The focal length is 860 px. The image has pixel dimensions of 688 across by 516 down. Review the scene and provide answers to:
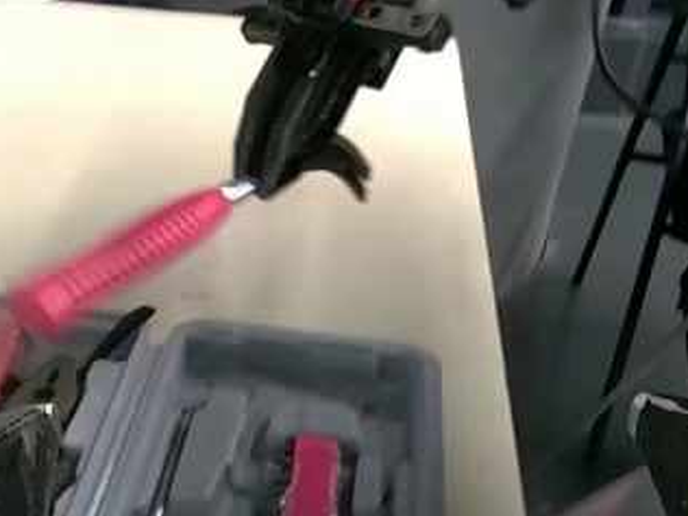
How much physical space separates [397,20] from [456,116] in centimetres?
28.2

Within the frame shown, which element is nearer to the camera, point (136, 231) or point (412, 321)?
point (136, 231)

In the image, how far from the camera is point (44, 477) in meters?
0.094

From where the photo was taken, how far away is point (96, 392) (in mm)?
328

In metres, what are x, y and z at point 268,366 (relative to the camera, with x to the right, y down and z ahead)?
(-0.032, 0.047, 0.362)

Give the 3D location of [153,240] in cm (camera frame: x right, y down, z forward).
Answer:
(-6.9, -0.6, 30.6)

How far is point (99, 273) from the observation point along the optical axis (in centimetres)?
29.1

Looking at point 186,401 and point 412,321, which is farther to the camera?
point 412,321

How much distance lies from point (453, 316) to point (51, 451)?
0.332m

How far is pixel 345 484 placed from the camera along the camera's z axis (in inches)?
12.05

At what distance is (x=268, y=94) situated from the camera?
1.125 ft

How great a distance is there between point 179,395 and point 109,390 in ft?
0.091

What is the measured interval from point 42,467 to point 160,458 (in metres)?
0.219

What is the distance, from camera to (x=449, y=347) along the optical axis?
396 mm

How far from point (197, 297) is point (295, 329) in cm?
6.4

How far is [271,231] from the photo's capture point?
1.537ft

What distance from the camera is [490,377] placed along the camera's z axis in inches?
14.95

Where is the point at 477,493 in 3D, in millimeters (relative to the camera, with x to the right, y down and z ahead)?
(50, 89, 320)

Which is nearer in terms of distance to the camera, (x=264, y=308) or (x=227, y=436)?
(x=227, y=436)

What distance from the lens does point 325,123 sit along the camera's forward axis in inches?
13.87

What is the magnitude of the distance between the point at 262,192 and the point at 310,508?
0.128 meters
